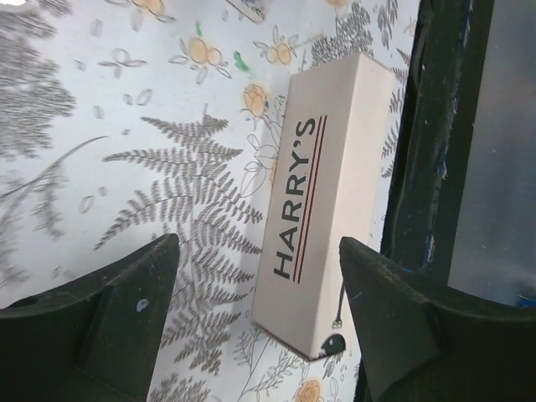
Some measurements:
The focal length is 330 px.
<question>Keeping the gripper fixed, which way in the image must the slim white cardboard box seen at (336, 121) be moved to line up with it: left or right?</question>
<answer>left</answer>
<question>Getting the slim white cardboard box seen at (336, 121) to the floral cloth seen at (142, 106) means moving it which way on screen, right or left?</question>
<answer>left</answer>
<question>If the gripper moves 10 cm straight forward, do its fingertips overshoot the position level with the slim white cardboard box seen at (336, 121)? Write 1 for yes and 0 for no.</question>
<answer>1</answer>
<question>do the fingertips undershoot the floral cloth seen at (142, 106) when the gripper goes 12 cm forward? Write 1 for yes and 0 for no.</question>
<answer>0</answer>
